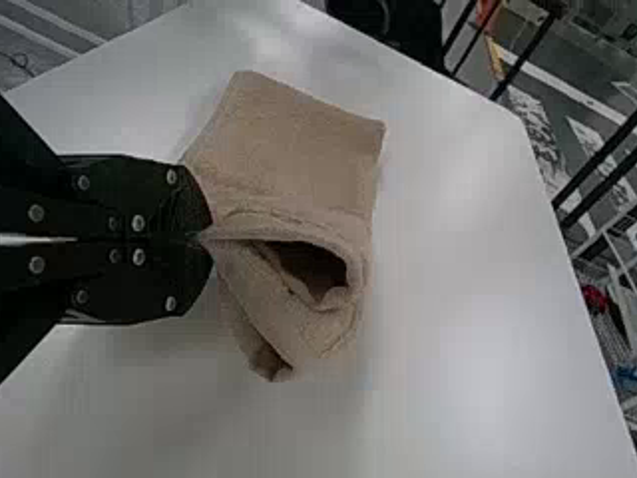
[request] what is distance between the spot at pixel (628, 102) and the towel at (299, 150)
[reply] Approximately 296.4 inches.
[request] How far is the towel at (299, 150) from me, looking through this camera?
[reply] Approximately 17.5 inches.
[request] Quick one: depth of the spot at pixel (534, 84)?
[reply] Approximately 176.2 inches.
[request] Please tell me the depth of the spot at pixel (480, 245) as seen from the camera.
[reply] Approximately 18.4 inches.
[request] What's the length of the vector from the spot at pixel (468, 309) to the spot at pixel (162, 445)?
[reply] Approximately 10.7 inches.
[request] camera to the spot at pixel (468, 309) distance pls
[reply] Approximately 15.3 inches.
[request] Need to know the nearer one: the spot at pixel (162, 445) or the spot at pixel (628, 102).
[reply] The spot at pixel (162, 445).
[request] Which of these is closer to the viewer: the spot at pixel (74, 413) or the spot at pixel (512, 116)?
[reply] The spot at pixel (74, 413).
